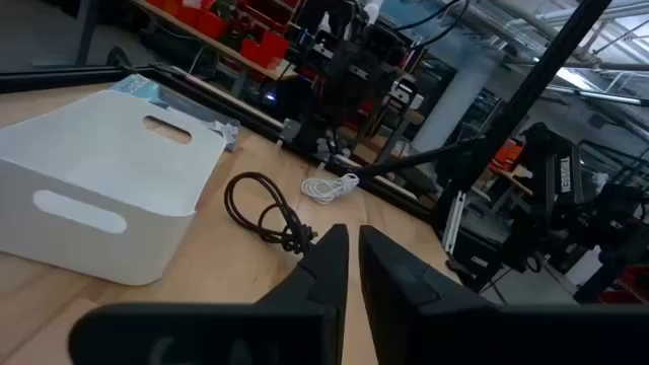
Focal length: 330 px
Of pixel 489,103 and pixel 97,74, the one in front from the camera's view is pixel 97,74.
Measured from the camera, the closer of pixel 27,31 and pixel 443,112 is pixel 27,31.
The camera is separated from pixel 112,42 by 7.8 feet.
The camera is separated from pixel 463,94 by 13.6 feet.
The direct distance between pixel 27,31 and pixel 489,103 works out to 14.4 feet.
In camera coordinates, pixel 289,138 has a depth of 2.2 feet.
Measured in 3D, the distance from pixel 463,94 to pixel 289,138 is 13.3 feet.
